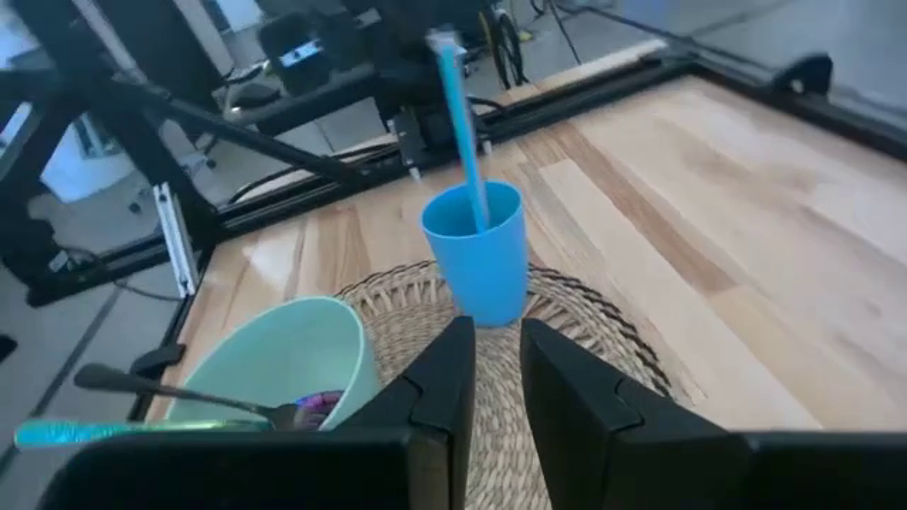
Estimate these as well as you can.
Operator: Tell me whether the hand should shift up or down, as the wrist camera sees it, to point at the spoon at (291, 417).
Robot: down
Operator: How far off are the gripper fingertips from the cup at (483, 257)? A rough figure will do.
Robot: ~219 millimeters
Operator: After going 250 millimeters forward, am I still short of the shimmering teal handle at (43, 432)? Answer yes or no.
Robot: no
Operator: If you want to line up with the shimmering teal handle at (43, 432), is it a left or a right move?
Robot: left
